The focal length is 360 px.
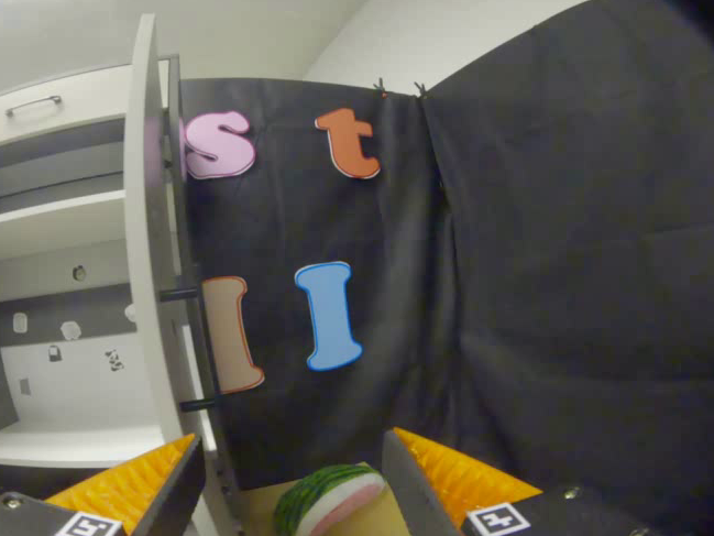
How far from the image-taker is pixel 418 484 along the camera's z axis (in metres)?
0.10

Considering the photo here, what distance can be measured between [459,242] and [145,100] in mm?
1031

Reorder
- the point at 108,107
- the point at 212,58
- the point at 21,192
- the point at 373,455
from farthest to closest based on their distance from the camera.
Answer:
the point at 212,58 → the point at 373,455 → the point at 21,192 → the point at 108,107

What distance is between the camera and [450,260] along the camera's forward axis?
3.710 ft

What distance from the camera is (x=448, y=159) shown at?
1.16 meters

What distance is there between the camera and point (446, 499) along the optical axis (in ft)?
0.29

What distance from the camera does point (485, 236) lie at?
41.02 inches

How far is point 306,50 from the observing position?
7.441 feet

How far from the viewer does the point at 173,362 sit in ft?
0.78

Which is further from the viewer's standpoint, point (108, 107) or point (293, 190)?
point (293, 190)

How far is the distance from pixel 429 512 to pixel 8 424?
909 millimetres

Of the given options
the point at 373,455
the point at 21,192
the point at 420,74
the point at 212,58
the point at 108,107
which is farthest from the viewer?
the point at 212,58

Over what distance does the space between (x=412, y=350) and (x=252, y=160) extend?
78.0cm

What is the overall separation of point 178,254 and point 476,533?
19.15 inches

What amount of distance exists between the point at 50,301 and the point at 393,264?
3.064 ft

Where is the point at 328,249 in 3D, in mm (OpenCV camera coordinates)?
(-78, -59, 971)

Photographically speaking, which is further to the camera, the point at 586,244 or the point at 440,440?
the point at 440,440

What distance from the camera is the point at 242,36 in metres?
1.91

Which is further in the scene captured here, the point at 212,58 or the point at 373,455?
the point at 212,58

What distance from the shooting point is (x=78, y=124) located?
41.7 cm

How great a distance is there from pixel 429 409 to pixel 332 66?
241.5cm

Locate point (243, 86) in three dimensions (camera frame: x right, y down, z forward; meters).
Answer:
(-0.329, -0.677, 0.959)

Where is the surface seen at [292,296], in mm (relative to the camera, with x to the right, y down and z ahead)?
(-169, 85, 905)
